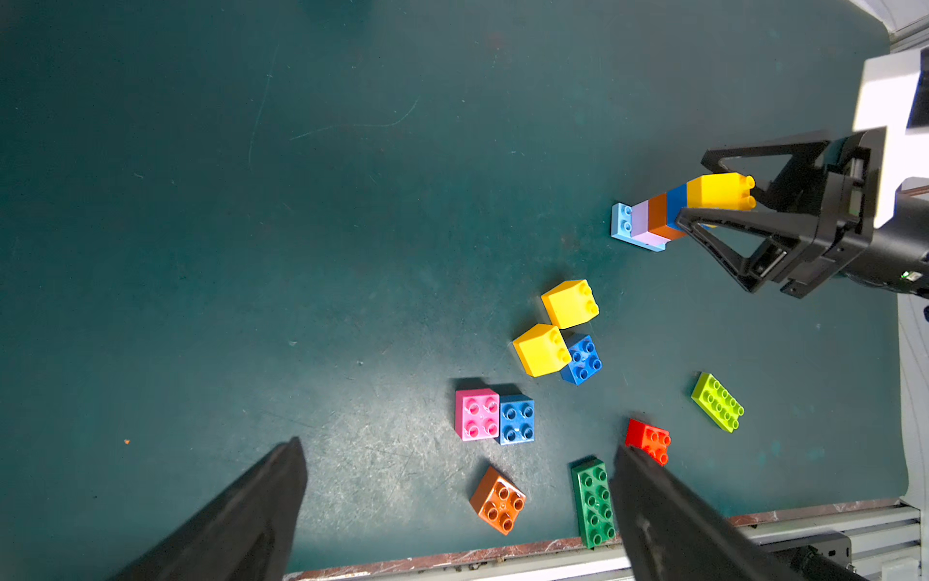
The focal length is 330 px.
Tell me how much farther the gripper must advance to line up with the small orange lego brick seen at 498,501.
9.3cm
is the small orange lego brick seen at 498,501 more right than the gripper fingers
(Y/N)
Y
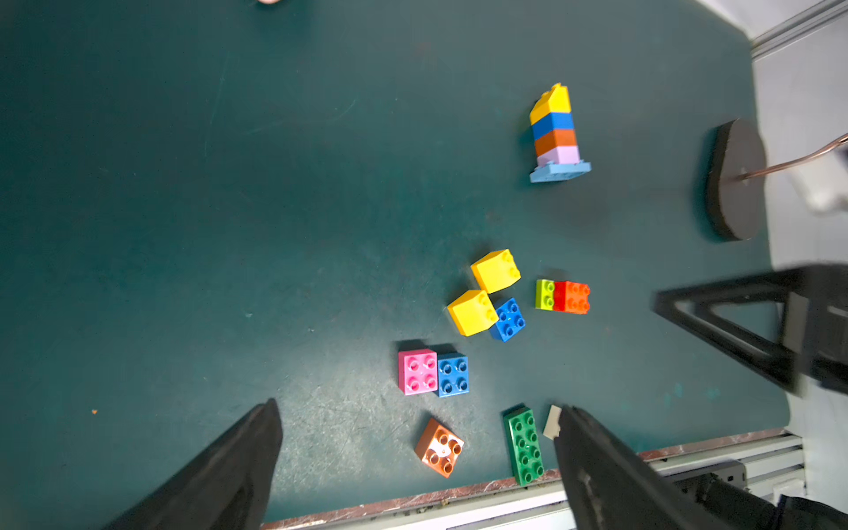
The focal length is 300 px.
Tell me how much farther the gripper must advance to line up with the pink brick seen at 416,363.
12.9cm
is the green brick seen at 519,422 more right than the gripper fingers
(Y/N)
Y
